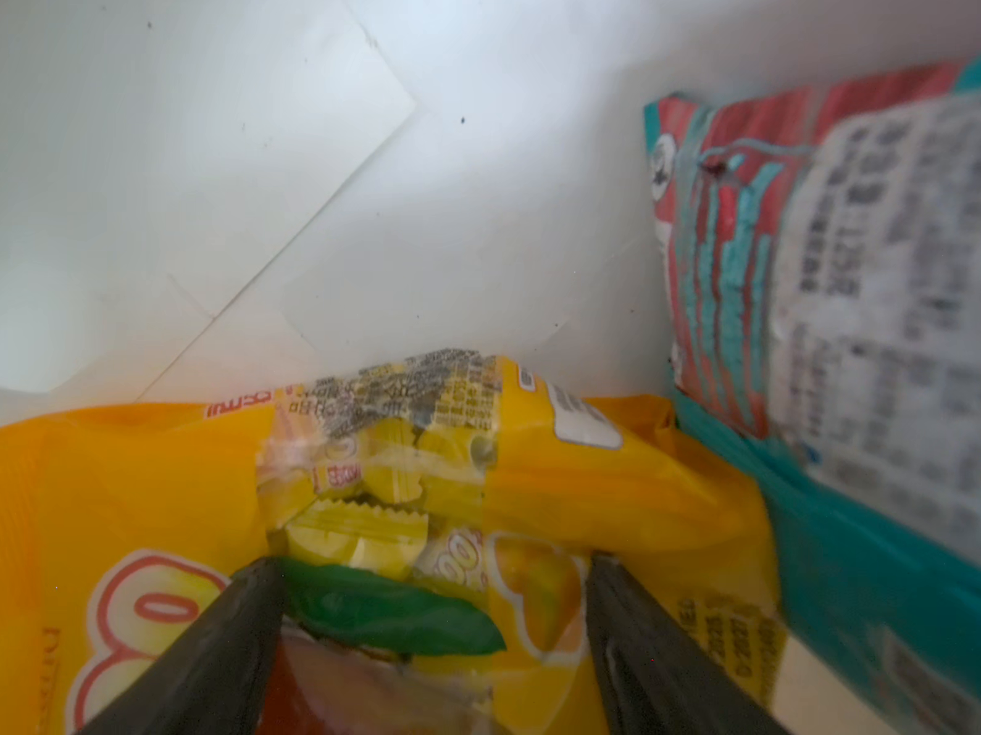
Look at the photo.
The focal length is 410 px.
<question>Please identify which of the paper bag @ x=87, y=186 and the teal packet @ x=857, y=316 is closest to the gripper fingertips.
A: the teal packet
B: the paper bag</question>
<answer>A: the teal packet</answer>
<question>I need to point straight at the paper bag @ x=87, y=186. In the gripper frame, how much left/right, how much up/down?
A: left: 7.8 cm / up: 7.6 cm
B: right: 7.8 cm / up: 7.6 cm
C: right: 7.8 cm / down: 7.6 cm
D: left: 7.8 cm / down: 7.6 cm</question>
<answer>A: left: 7.8 cm / up: 7.6 cm</answer>
